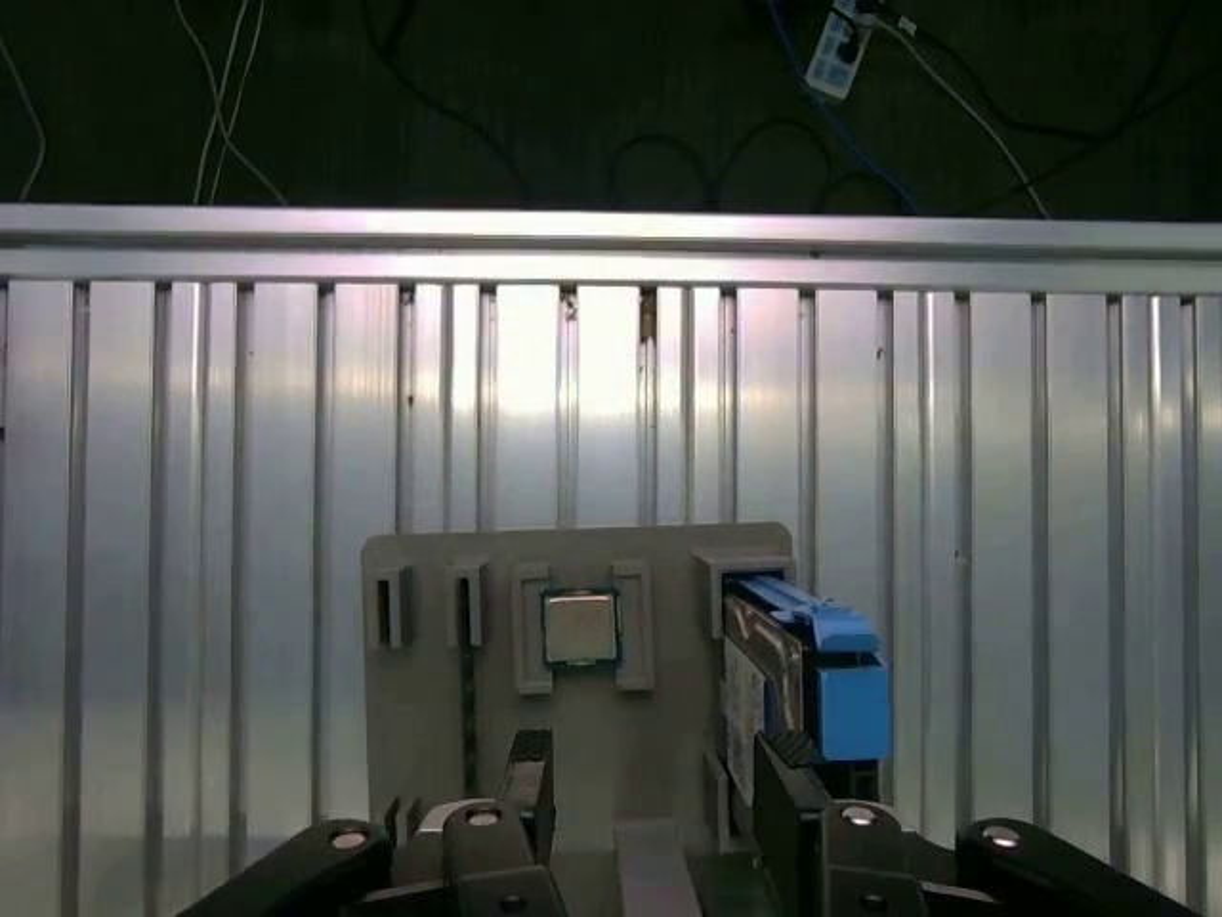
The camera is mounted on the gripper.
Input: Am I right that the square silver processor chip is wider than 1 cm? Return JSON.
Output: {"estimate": true}
